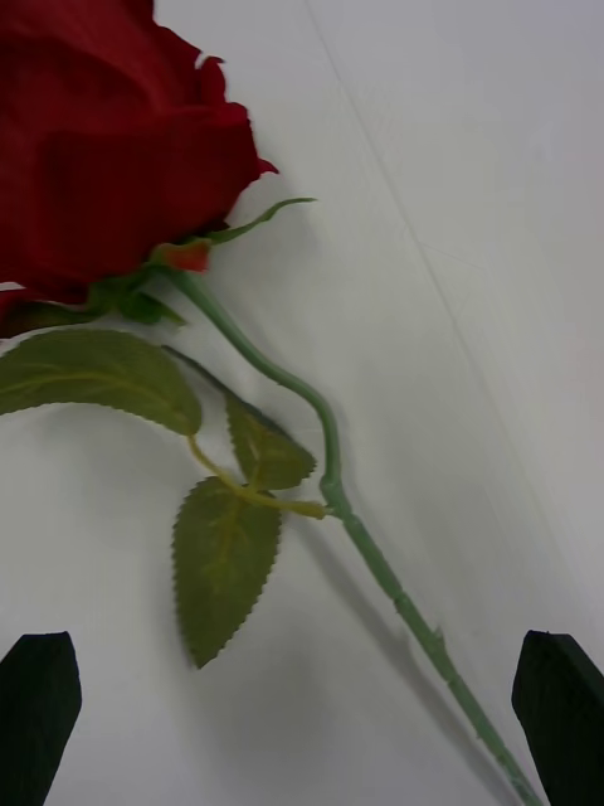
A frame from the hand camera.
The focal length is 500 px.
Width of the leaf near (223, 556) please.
Best guess: 2.9 cm.
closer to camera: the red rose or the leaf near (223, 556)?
That's the red rose.
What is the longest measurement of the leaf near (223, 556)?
Approximately 4.5 cm.
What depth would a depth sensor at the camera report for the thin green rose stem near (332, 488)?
It's about 16.6 cm away.
